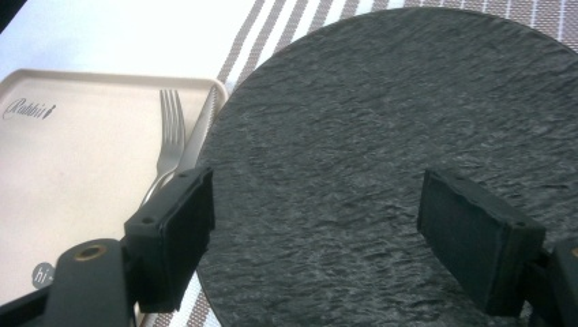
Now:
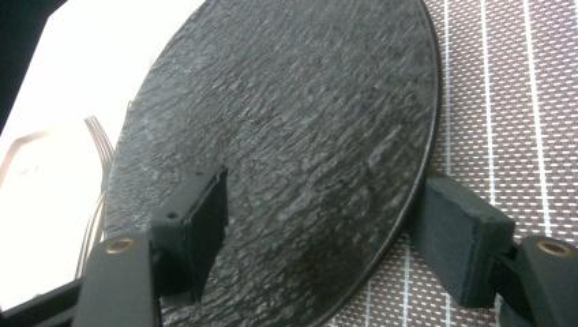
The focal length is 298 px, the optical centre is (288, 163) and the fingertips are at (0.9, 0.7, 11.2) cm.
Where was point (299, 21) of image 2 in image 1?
[457, 73]
